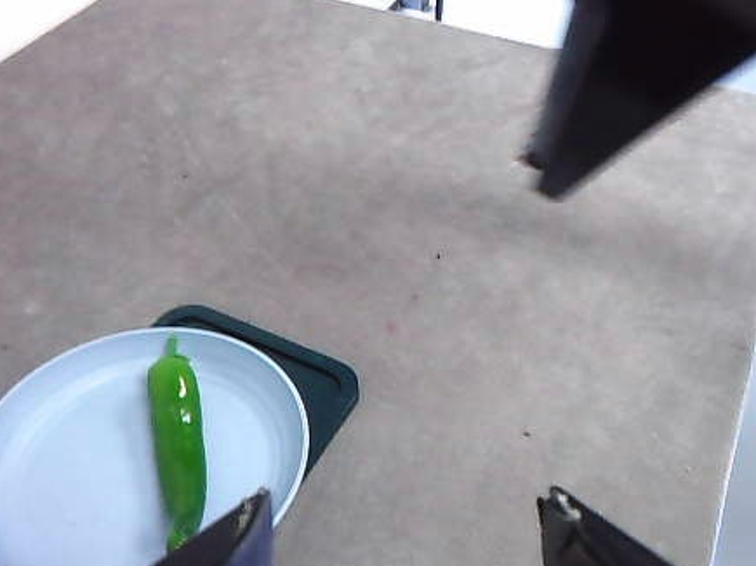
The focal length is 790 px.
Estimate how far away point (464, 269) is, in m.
0.631
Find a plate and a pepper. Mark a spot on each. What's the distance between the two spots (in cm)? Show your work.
Plate: at (61, 511), depth ≈ 47.4 cm
Pepper: at (174, 389), depth ≈ 50.7 cm
Offset across the image ≈ 9.1 cm
Depth offset = 50.7 − 47.4 = 3.3 cm
Total distance = √(offset across the image² + depth offset²) = √(9.1² + 3.3²) = 9.7 cm
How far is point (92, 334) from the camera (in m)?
0.577
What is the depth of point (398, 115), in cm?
77.5
